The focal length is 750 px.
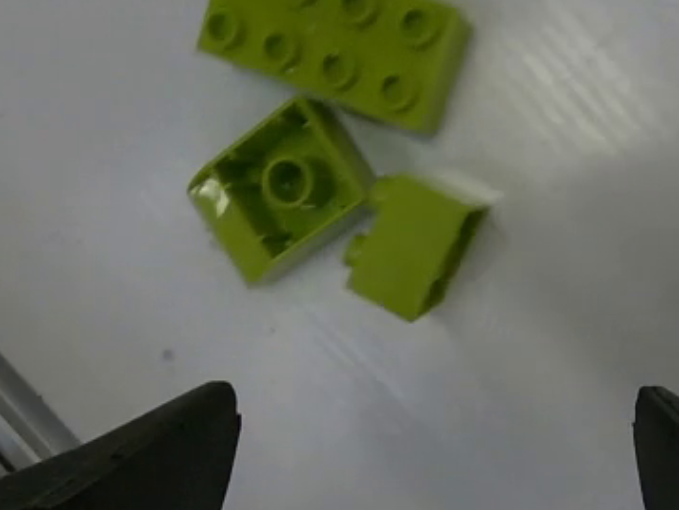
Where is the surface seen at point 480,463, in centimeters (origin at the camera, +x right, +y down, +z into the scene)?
(4.0, 5.9, 20.6)

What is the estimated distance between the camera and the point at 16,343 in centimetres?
25.7

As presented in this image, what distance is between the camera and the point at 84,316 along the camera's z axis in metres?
0.247

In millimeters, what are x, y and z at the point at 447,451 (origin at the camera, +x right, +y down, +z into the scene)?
(31, 57, 210)

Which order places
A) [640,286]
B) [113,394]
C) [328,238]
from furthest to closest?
[113,394] → [328,238] → [640,286]

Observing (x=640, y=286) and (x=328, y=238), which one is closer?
(x=640, y=286)

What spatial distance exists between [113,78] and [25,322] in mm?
83

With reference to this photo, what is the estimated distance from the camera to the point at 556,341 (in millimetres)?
196

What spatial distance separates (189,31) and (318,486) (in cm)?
13.7

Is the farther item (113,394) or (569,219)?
(113,394)

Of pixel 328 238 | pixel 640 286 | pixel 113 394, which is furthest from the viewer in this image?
pixel 113 394

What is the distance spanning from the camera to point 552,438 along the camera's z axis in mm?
199

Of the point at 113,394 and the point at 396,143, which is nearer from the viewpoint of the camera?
the point at 396,143

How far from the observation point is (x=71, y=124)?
0.242 metres

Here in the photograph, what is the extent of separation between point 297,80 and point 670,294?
11.0cm

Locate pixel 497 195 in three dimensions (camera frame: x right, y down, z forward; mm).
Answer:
(42, -16, 198)

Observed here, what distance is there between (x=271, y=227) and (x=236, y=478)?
8.3cm

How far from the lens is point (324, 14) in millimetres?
191

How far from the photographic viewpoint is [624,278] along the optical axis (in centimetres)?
18.8

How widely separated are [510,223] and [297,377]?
0.078m

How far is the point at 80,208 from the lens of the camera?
0.244 metres

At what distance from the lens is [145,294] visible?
23.9 centimetres

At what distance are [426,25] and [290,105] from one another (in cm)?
3.9
